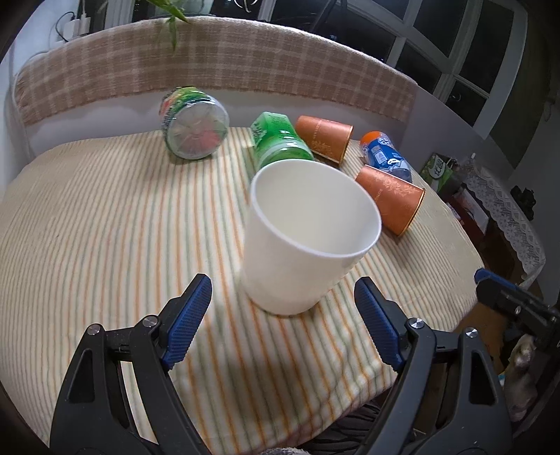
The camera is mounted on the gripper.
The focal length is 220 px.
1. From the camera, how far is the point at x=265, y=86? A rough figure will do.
~34cm
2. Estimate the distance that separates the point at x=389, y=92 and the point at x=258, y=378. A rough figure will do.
~59cm
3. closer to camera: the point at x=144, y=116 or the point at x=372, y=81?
the point at x=144, y=116
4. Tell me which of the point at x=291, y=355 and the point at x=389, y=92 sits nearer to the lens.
the point at x=291, y=355
